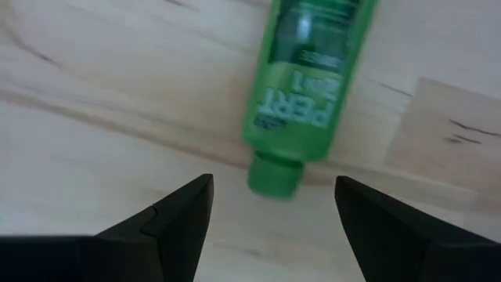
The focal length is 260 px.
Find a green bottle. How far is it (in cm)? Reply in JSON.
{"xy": [317, 27], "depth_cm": 8.5}
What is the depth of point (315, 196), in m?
0.13
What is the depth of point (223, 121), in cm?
12.0
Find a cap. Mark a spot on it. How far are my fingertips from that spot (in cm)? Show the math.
Where the fingertips would meet: at (275, 185), depth ≈ 10.9 cm
Cap: at (275, 172), depth ≈ 10.3 cm
Forward = object depth − fingertip depth = 10.3 − 10.9 = -0.6 cm
Right of the fingertips ≈ -0.1 cm
Down from the fingertips ≈ -0.6 cm
Straight-line distance = √(forward² + right² + down²) = √((-0.6)² + (-0.1)² + (-0.6)²) = 0.9 cm
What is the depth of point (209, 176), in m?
0.10
